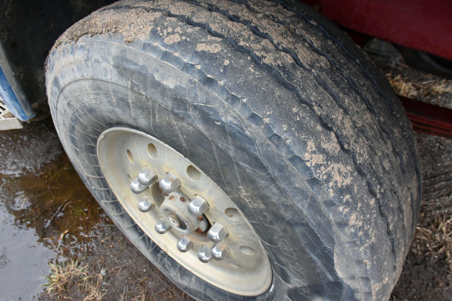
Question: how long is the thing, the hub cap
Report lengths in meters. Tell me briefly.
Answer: I'd put the hub cap at 0.60 m.

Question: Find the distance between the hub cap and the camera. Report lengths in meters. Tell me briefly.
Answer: Maybe 1.09 m.

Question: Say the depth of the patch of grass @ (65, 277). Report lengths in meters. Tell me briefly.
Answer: 1.40 m from the camera.

